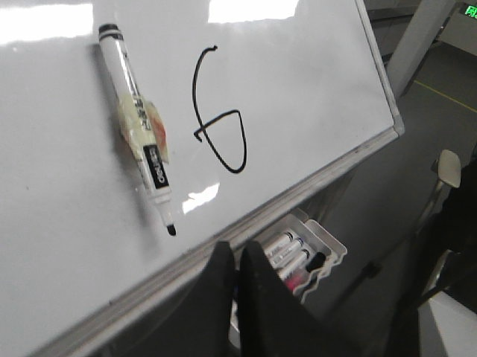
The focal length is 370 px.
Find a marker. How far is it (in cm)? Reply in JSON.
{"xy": [136, 128], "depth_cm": 23.5}
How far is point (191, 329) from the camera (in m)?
0.068
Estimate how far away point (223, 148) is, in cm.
31.1
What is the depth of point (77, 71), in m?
0.238
